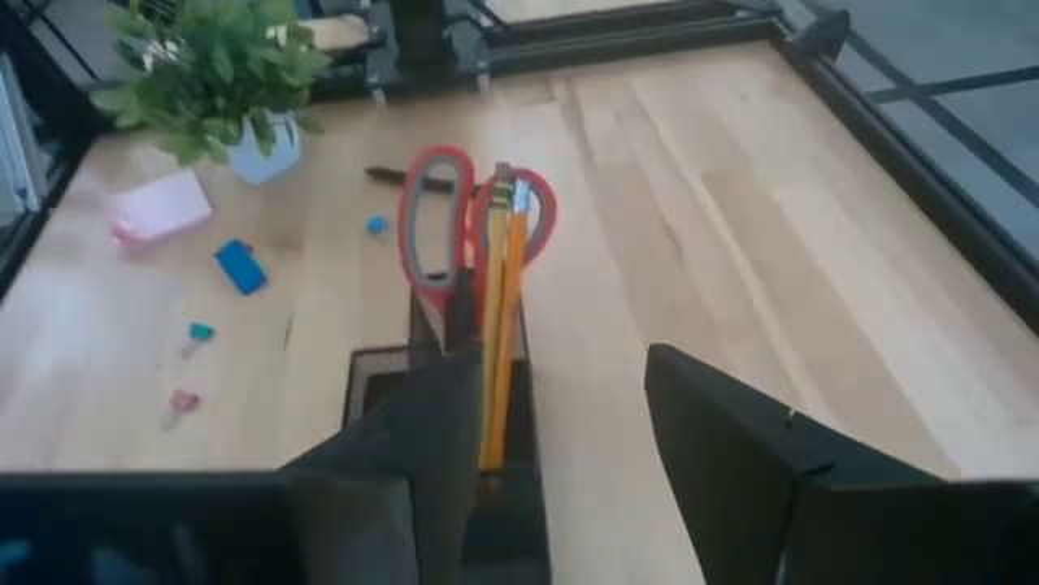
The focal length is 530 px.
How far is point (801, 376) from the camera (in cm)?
32.3
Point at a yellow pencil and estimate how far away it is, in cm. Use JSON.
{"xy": [492, 335], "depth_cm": 25.1}
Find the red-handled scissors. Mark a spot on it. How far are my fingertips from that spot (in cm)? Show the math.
Where the fingertips would meet: at (568, 381), depth ~ 10.9 cm
Red-handled scissors: at (466, 234), depth ~ 25.6 cm
Ahead = object depth - fingertip depth = 25.6 - 10.9 = 14.7 cm
Right of the fingertips ~ -3.5 cm
Down from the fingertips ~ -4.6 cm
Straight-line distance = sqrt(ahead**2 + right**2 + down**2) = sqrt(14.7**2 + (-3.5)**2 + (-4.6)**2) = 15.8 cm
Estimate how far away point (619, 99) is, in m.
0.514
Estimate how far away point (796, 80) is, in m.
0.511
